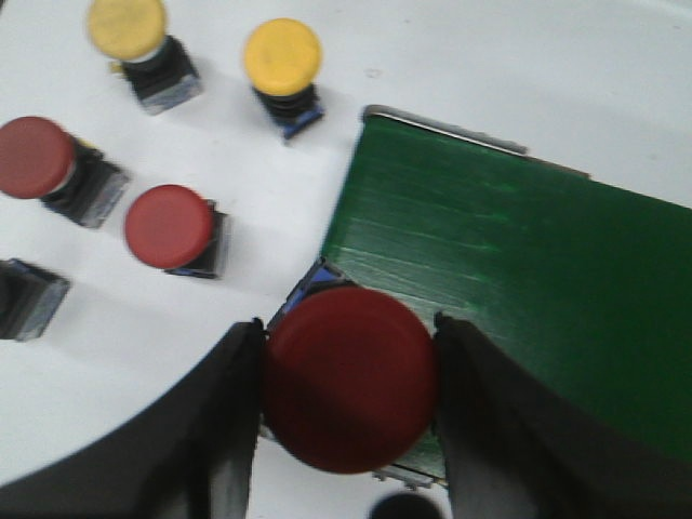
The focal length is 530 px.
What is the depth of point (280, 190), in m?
0.316
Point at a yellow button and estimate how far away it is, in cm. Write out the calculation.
Position in the image: (282, 49)
Edge pixels: (244, 57), (320, 57)
Size in the image = 320 - 244 = 76 px
Real size ≈ 3.6 cm
Depth = focal length · real size / size in the image = 530 · 3.6 / 76 = 25.1 cm
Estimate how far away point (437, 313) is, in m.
0.240
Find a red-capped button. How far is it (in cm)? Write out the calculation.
Position in the image: (349, 389)
Edge pixels: (350, 288), (350, 473)
Size in the image = 473 - 288 = 185 px
Real size ≈ 3.8 cm
Depth = focal length · real size / size in the image = 530 · 3.8 / 185 = 10.9 cm
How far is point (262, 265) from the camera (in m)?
0.310
